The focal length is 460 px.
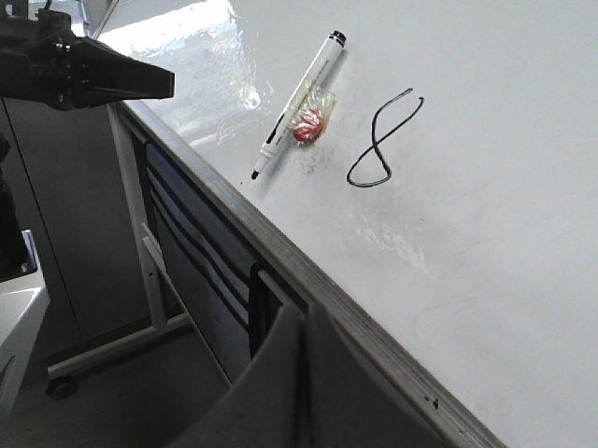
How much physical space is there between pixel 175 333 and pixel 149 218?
0.488 m

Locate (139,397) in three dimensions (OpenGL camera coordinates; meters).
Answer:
(-0.446, -0.501, -1.262)

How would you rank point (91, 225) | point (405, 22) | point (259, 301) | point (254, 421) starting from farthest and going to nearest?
point (91, 225) > point (259, 301) > point (405, 22) > point (254, 421)

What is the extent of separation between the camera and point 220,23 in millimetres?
546

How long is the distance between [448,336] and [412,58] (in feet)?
0.649

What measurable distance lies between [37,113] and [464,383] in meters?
0.937

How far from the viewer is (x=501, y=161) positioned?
0.268 m

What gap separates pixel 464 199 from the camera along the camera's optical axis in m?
0.276

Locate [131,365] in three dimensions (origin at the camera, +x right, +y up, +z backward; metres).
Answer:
(-0.499, -0.440, -1.341)

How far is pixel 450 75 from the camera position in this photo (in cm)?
30.9

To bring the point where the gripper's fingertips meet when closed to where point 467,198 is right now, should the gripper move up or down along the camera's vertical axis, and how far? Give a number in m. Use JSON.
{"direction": "up", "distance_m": 0.041}

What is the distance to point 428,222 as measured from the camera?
0.941 feet

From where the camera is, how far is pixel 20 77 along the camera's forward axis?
0.323 metres

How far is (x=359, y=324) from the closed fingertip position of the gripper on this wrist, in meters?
0.183

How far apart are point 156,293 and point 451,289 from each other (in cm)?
112.7

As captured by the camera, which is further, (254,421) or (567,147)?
(567,147)

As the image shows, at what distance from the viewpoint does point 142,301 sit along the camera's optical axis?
4.186 feet

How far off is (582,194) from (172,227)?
62.6 centimetres

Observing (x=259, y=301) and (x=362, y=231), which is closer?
(x=362, y=231)

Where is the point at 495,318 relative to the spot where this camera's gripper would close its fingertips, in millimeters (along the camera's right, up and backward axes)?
(101, -23, -126)

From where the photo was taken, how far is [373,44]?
0.365 meters

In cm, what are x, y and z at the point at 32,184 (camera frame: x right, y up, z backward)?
(-57.2, 6.3, -97.6)

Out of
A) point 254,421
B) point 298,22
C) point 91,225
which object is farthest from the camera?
point 91,225

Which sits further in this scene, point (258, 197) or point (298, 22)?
point (298, 22)

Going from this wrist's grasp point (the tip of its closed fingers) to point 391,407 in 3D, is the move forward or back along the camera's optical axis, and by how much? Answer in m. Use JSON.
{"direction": "back", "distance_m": 0.049}

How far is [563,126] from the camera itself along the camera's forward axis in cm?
25.1

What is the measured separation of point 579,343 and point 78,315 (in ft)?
4.082
